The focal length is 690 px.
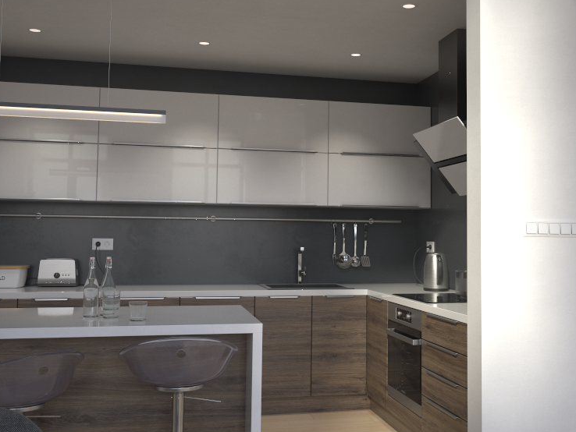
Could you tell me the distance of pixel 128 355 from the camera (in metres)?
2.75

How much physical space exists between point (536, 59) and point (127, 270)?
130 inches

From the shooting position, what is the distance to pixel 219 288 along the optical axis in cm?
495

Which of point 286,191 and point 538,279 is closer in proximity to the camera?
point 538,279

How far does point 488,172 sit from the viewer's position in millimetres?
3173

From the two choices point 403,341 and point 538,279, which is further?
point 403,341

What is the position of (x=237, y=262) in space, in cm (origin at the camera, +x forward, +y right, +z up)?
(536, -38, -35)

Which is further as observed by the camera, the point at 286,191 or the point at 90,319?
the point at 286,191

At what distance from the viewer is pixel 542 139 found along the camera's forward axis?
323 cm

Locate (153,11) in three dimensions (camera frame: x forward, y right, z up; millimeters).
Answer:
(3983, -770, 1175)

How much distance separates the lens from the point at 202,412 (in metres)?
3.11

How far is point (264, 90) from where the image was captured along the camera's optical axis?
17.8 feet

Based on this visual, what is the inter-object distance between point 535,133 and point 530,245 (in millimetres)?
532

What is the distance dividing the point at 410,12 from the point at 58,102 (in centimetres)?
250

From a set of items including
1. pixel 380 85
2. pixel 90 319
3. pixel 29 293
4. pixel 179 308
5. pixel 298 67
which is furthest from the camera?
pixel 380 85

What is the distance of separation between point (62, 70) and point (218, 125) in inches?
48.0

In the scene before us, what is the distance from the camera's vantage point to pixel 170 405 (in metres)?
3.09

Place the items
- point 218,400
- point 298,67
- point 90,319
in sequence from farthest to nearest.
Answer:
point 298,67 → point 90,319 → point 218,400

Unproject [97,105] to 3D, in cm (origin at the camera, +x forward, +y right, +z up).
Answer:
(489, -132, 77)

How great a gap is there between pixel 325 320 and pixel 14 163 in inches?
93.2

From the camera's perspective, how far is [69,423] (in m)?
3.01

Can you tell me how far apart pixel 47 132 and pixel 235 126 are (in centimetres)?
128

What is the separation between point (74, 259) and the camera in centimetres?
504
